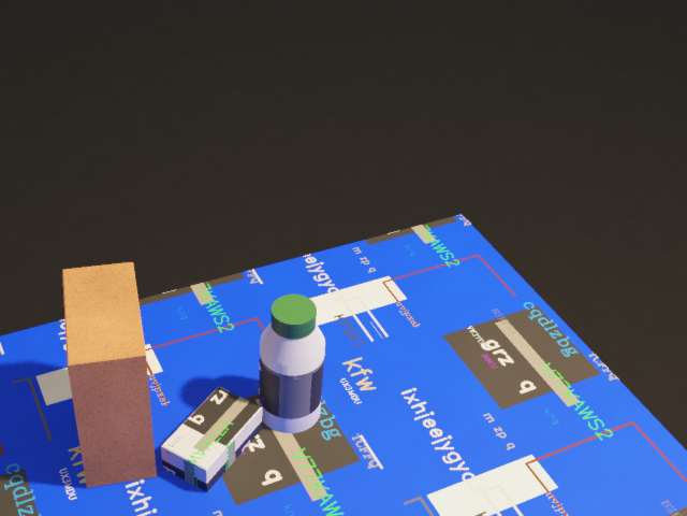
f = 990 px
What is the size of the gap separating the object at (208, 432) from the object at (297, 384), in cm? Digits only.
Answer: 0.5
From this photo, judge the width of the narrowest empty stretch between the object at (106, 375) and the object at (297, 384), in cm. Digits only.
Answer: 7.7
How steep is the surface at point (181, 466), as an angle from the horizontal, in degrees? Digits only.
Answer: 90
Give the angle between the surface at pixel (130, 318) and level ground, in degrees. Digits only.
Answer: 0
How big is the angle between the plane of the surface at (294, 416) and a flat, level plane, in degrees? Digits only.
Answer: 89
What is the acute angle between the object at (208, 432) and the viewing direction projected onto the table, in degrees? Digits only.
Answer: 27
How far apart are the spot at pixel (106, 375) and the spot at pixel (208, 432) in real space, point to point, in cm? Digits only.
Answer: 9.9
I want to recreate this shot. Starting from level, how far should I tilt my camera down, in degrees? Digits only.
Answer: 39
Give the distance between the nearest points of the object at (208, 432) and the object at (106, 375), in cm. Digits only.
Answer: 0.5
